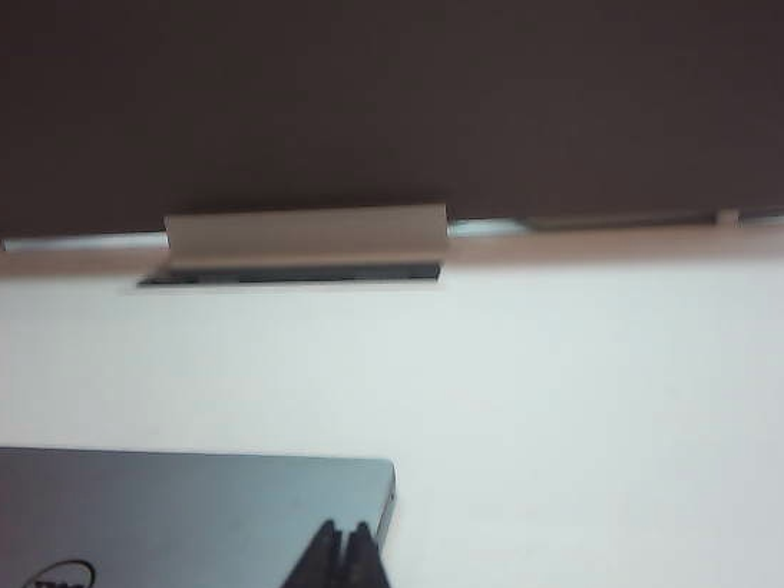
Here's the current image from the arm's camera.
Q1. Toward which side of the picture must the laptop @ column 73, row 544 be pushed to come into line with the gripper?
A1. right

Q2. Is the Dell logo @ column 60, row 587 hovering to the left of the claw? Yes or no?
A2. yes

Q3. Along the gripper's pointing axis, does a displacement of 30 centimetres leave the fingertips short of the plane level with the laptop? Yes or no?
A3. no

